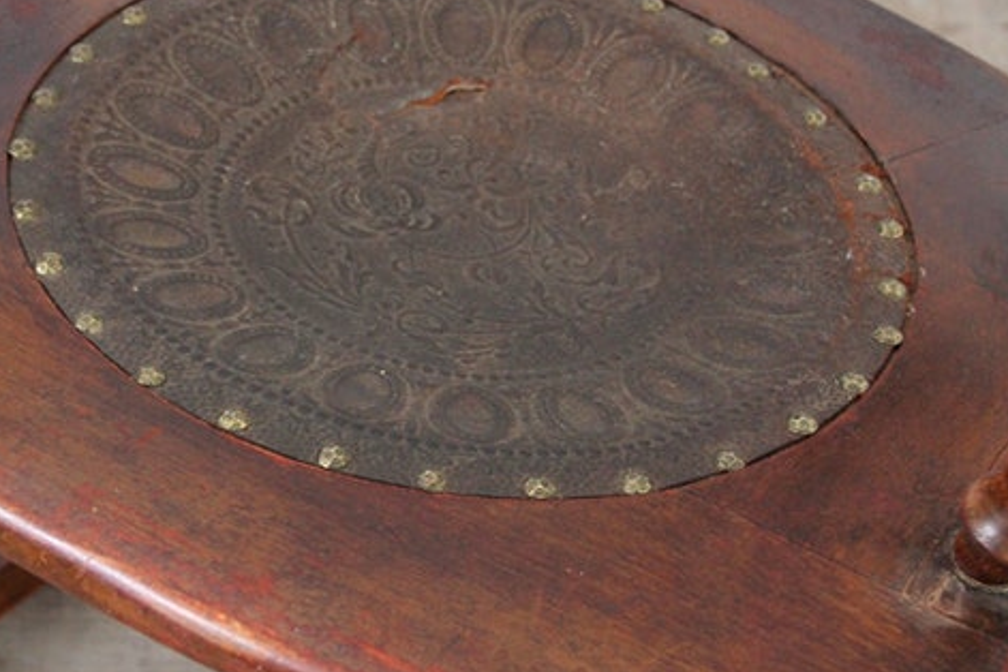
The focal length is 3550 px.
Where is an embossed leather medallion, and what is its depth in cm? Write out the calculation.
Location: (461, 225)
Edges: (11, 148), (904, 296)
Apparent size = sqrt((904 - 11)^2 + (296 - 148)^2) = 905 px
Real size ≈ 30.5 cm
Depth = focal length * real size / apparent size = 3550 * 30.5 / 905 = 119.6 cm
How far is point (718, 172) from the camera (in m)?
1.235
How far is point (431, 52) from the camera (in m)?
1.269
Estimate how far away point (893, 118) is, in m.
1.261
